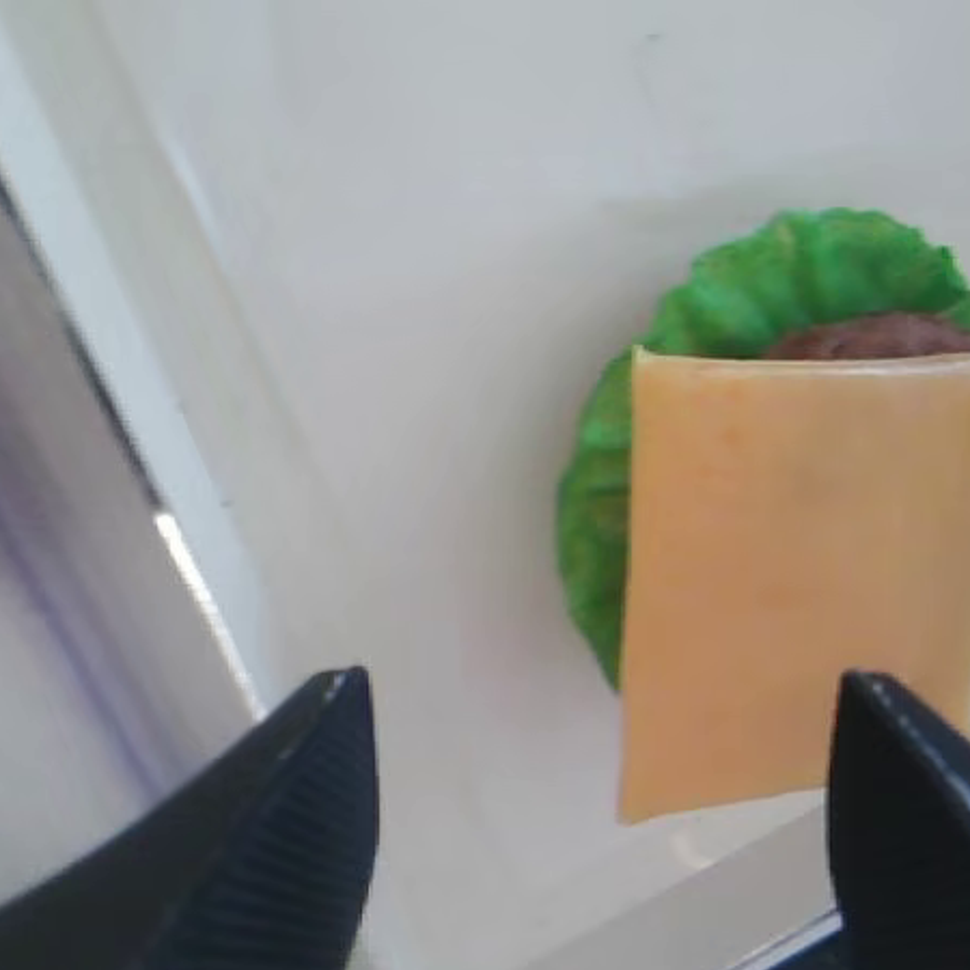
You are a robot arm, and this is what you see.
the cheese located at (802, 574) forward separation from the fingertips along the tool axis = 0.07 m
L/R of the cheese located at (802, 574) w.r.t. gripper = right
